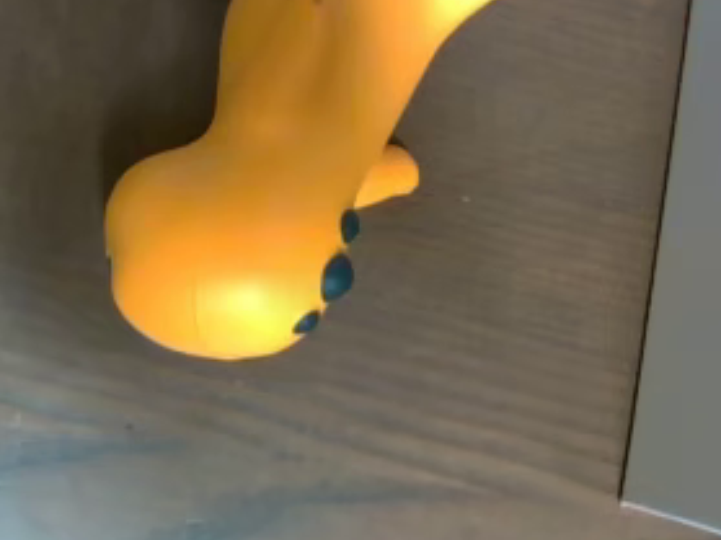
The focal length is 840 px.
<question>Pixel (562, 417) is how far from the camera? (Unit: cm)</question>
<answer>Approx. 30.7 centimetres.</answer>
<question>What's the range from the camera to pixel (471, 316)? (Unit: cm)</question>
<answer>Approx. 30.0 centimetres.</answer>
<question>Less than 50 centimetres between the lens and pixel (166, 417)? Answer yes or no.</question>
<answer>Yes.</answer>
